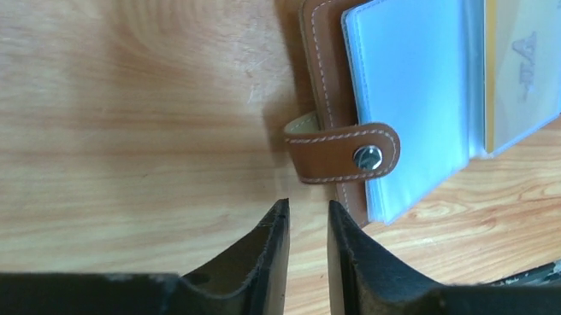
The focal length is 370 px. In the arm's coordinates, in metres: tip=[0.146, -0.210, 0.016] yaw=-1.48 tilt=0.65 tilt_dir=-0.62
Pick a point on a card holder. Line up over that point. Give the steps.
Card holder: pixel (330, 137)
Spot straight below the gripper: (296, 195)
Offset right in the image ≈ 0.001 m
Offset up in the image ≈ 0.035 m
Image right, in the arm's axes = (cos(yaw), sin(yaw)) = (cos(-1.48), sin(-1.48)) = (0.091, -0.996)
Image up, in the arm's axes = (-sin(yaw), cos(yaw)) = (0.996, 0.091)
Move = offset right × image right + offset up × image up = 0.001 × (0.091, -0.996) + 0.035 × (0.996, 0.091) = (0.035, 0.002) m
Target = tip + move = (0.146, -0.210) + (0.035, 0.002) = (0.181, -0.208) m
Distance to move = √(0.035² + 0.002²) = 0.035 m
Lined up before moving (within 0.02 m)? 0.035 ≥ 0.02, so no
